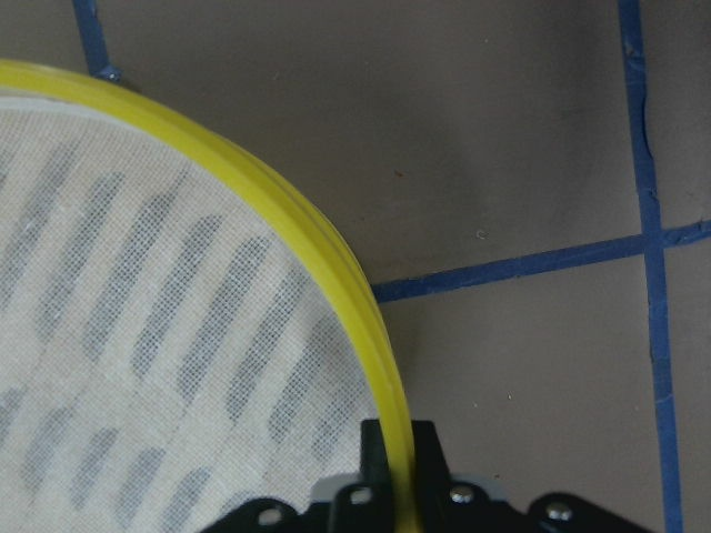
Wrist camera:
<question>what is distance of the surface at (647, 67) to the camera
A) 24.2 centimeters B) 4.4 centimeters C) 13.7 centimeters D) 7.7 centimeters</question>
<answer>A</answer>
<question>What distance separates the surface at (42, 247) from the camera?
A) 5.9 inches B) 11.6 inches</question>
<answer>A</answer>
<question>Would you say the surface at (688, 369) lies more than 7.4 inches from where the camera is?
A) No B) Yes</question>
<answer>B</answer>
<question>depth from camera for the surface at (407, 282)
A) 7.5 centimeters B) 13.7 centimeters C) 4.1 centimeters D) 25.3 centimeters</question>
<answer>D</answer>
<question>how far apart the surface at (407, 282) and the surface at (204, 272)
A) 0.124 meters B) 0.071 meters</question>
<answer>A</answer>
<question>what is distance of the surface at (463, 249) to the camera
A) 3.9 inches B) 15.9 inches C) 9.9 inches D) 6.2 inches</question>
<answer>C</answer>
